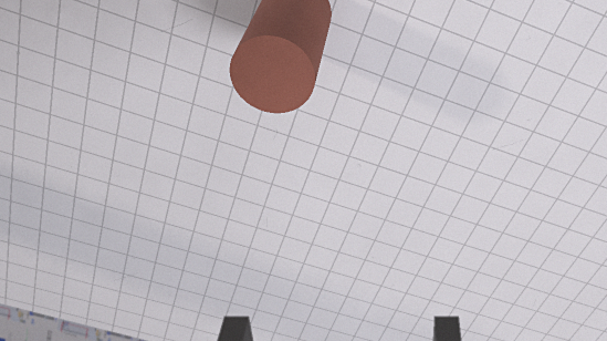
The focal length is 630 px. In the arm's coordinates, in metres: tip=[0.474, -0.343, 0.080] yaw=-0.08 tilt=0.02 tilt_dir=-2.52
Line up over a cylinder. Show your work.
Cylinder: pixel (282, 47)
Going straight down, the gripper lands at: (375, 22)
Gap right in the picture: about -0.028 m
Gap up in the picture: about 0.015 m, ignoring height (the point only appears below the landing spot because of the viewpoint)
Picture right, in the arm's axes = (cos(yaw), sin(yaw)) = (cos(-0.08), sin(-0.08)) = (0.997, -0.080)
Picture up, in the arm's axes = (-sin(yaw), cos(yaw)) = (0.080, 0.997)
Move = gap right * picture right + gap up * picture up = -0.028 * (0.997, -0.080) + 0.015 * (0.080, 0.997) = (-0.027, 0.017) m
Goal = tip + move = (0.474, -0.343) + (-0.027, 0.017) = (0.447, -0.326) m
Distance to move = sqrt((-0.027)^2 + 0.017^2) = 0.032 m
Already lined up (within 0.02 m)? 0.032 >= 0.02, so no
